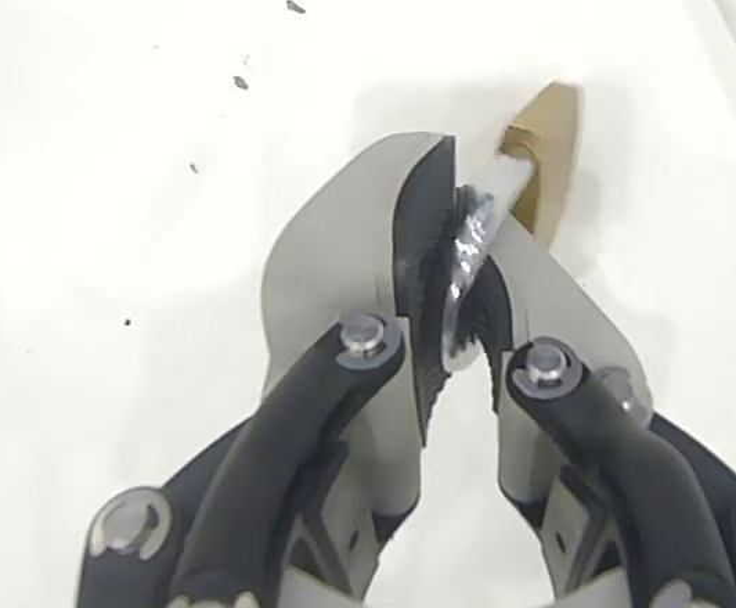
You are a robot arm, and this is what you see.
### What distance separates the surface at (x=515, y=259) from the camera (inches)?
4.2

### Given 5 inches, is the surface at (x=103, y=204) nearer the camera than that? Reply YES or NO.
NO.

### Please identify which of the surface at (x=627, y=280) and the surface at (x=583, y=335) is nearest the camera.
surface at (x=583, y=335)

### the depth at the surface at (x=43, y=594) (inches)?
8.9

